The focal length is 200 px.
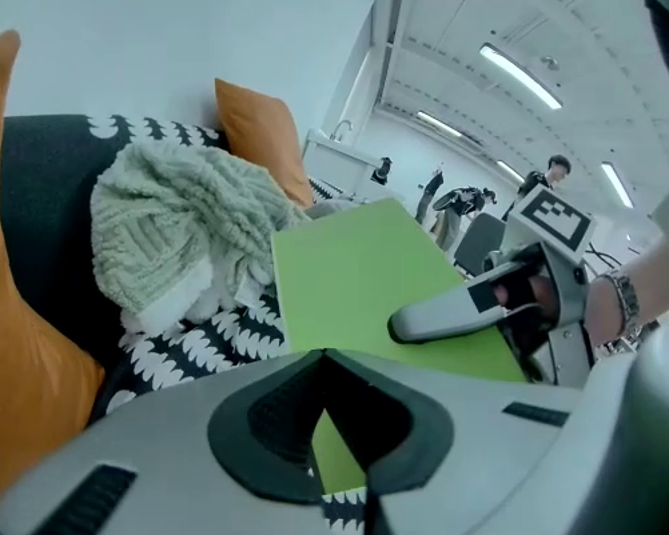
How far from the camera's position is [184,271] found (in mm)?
227

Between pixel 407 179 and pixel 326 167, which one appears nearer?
pixel 326 167

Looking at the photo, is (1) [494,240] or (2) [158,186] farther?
(1) [494,240]

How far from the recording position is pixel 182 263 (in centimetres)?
22.4

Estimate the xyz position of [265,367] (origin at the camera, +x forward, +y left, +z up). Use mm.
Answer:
(84, 31, -47)

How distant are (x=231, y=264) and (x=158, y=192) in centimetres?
14.5

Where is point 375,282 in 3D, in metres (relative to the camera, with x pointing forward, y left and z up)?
(0.167, -0.035, -0.012)

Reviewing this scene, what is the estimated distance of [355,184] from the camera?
1233 millimetres

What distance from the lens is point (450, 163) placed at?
466.0 cm

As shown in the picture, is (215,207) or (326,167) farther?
(326,167)

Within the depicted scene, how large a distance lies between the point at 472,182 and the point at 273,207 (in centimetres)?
646.2

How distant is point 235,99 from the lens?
332mm

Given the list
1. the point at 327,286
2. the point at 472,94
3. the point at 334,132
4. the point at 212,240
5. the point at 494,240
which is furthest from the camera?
the point at 472,94

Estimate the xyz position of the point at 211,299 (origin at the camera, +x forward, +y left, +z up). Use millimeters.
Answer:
(295, 201, -56)

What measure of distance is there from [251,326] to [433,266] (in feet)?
0.96

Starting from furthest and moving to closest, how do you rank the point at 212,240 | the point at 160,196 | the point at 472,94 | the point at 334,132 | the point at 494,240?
1. the point at 472,94
2. the point at 334,132
3. the point at 494,240
4. the point at 212,240
5. the point at 160,196

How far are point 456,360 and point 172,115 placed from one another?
58.0 cm

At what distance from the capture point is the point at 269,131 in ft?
1.42

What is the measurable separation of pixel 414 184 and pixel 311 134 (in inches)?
192.82

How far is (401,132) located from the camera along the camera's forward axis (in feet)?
14.68

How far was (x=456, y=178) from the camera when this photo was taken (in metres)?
4.82

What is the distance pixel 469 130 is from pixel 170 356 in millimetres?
5662

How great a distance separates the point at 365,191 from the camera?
1.25 metres
